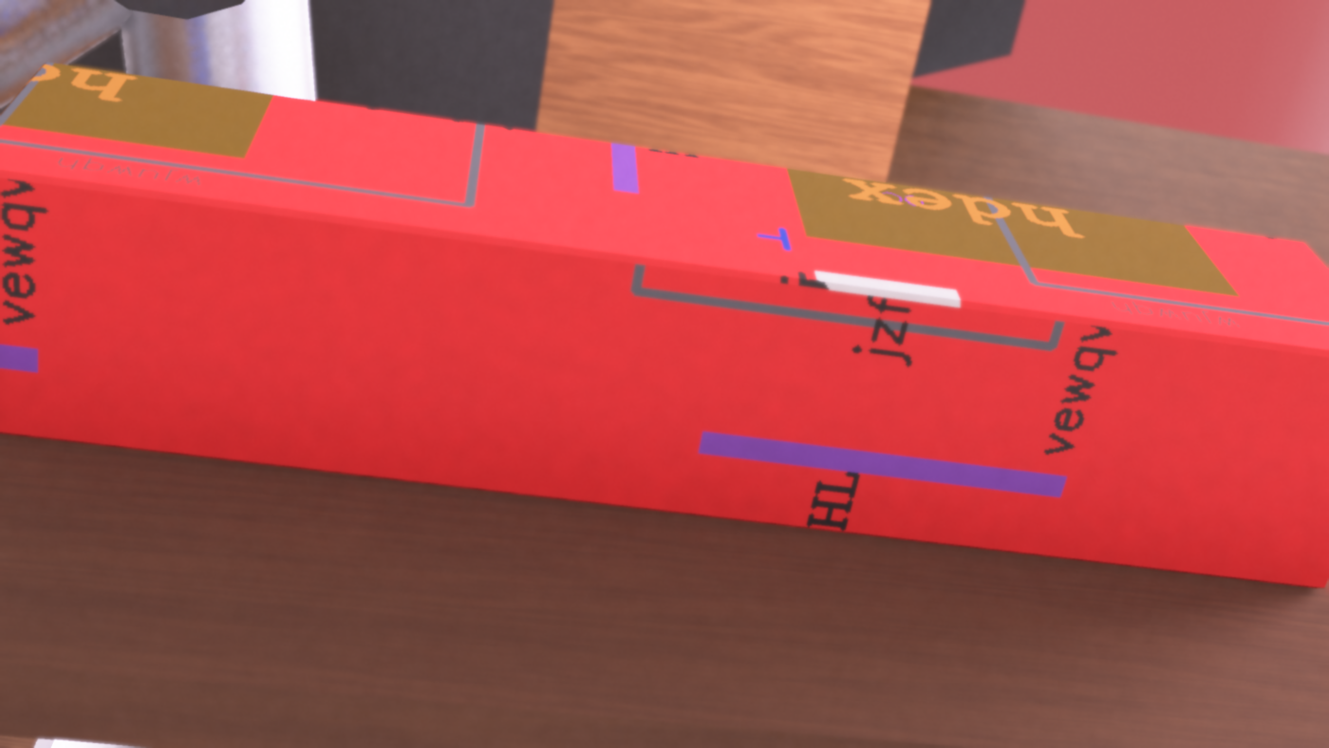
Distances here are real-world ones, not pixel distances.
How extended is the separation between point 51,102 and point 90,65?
9.524 ft

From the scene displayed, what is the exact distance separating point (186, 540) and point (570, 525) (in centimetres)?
5.4

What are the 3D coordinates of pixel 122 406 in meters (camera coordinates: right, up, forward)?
(-0.077, -0.005, 0.241)

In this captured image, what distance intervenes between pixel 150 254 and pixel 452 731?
77mm

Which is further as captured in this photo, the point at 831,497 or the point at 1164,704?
the point at 831,497

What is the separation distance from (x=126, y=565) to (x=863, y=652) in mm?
99

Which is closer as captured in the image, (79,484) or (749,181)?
(79,484)

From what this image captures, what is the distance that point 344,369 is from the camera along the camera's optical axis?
0.240 meters

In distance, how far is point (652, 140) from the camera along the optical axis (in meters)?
1.843

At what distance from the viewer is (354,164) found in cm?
24.6

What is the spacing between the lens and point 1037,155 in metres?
4.673

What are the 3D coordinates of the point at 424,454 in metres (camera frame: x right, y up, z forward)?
(-0.035, -0.012, 0.247)

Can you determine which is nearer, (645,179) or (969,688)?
(969,688)

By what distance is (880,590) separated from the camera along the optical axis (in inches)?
9.70

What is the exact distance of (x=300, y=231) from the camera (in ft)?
0.754

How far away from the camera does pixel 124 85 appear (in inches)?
10.15

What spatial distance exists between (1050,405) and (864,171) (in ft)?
5.360

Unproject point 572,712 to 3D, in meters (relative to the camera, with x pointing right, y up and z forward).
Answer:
(-0.011, -0.042, 0.211)

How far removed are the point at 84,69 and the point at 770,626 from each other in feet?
0.441

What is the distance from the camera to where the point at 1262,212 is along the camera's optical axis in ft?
15.004

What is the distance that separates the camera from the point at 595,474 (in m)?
0.250
